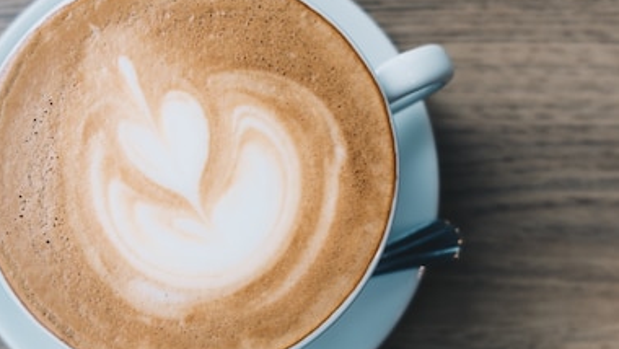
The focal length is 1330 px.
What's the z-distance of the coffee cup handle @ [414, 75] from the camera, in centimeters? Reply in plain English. The distance between the lens and the coffee cup handle @ [414, 75] is 36.3 centimeters.
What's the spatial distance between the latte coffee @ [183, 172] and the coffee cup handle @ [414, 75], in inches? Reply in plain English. The distance from the latte coffee @ [183, 172] to the coffee cup handle @ [414, 75] is 2.7 inches.
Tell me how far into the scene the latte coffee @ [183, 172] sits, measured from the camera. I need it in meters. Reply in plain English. The distance between the lens and the latte coffee @ [183, 172] is 0.359 meters.
